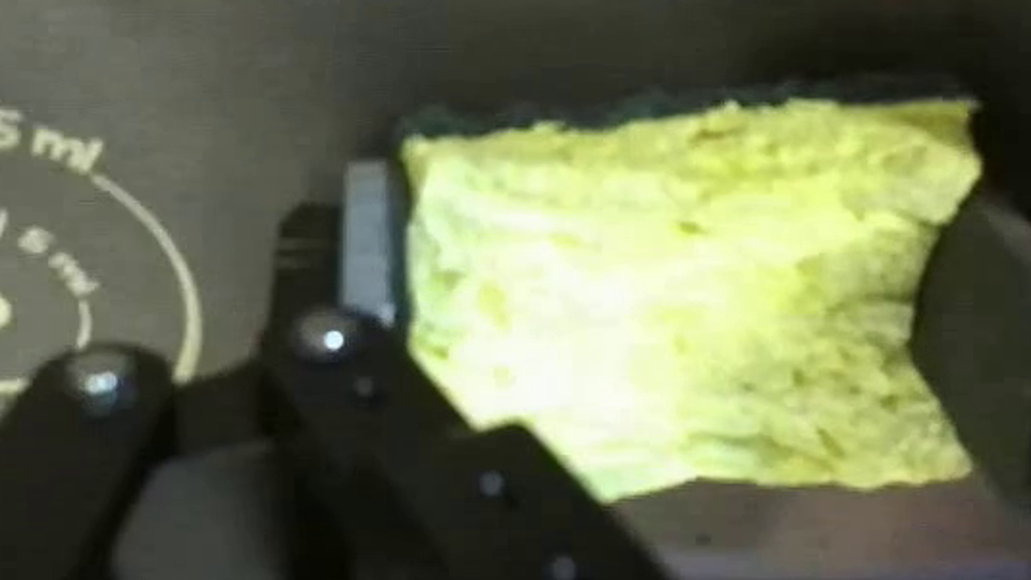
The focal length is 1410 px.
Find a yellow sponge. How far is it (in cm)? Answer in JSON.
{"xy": [677, 216], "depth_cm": 15.4}
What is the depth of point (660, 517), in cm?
19.0
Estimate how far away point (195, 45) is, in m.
0.167
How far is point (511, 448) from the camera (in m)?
0.101
